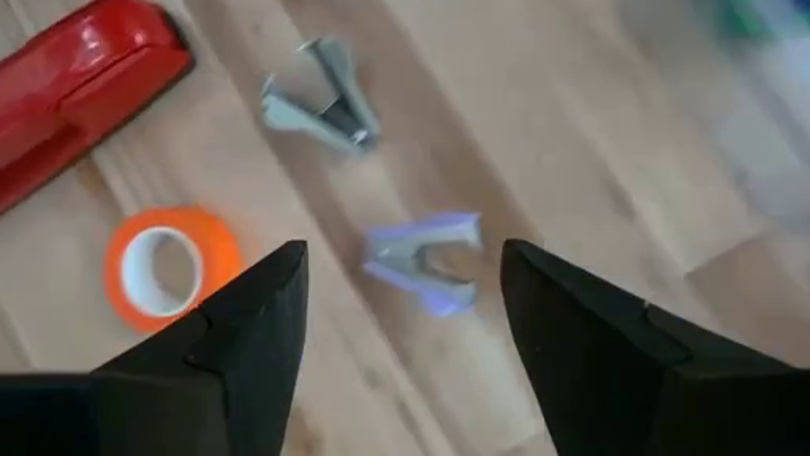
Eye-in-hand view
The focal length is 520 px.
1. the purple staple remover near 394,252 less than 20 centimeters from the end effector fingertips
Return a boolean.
True
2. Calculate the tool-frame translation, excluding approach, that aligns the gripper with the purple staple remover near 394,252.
0.4 centimeters right; 6.4 centimeters down
